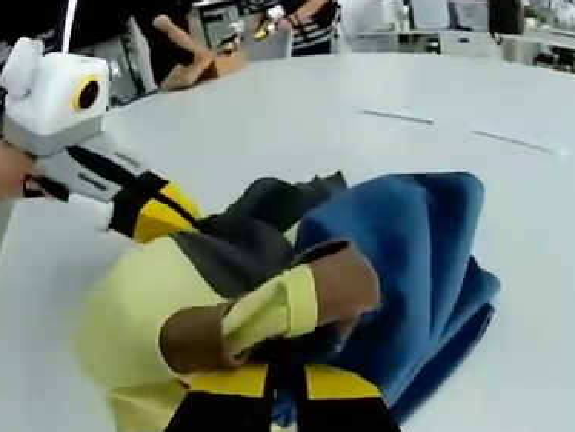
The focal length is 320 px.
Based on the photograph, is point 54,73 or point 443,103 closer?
point 54,73

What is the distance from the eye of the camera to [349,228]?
0.15 metres

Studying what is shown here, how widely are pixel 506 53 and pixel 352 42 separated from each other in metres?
1.34

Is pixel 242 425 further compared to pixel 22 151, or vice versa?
pixel 22 151

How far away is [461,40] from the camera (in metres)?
1.75

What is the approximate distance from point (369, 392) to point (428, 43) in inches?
125.39

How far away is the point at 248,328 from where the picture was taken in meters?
0.09

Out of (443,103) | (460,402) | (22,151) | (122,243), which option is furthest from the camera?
(443,103)

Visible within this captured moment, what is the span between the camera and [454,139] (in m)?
0.33

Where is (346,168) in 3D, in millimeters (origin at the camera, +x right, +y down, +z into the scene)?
(61, -49, 330)

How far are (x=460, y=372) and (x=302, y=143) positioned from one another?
334 millimetres

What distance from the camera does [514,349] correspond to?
0.13 metres

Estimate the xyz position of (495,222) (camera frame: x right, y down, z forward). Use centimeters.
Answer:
(15.7, 0.5, 21.0)

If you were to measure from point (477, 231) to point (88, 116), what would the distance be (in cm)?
29.1

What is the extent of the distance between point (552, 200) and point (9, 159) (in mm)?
428

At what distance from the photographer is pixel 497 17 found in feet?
4.99

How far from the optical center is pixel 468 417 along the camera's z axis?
0.11 metres

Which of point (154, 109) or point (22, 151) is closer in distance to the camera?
point (22, 151)

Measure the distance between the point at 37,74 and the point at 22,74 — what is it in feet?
0.04

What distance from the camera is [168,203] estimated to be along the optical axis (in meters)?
0.23

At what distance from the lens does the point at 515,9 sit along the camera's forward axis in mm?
1417

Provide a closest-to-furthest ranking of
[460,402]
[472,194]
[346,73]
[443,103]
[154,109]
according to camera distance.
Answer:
1. [460,402]
2. [472,194]
3. [443,103]
4. [346,73]
5. [154,109]

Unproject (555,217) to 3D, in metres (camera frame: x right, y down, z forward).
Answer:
(0.211, 0.002, 0.193)
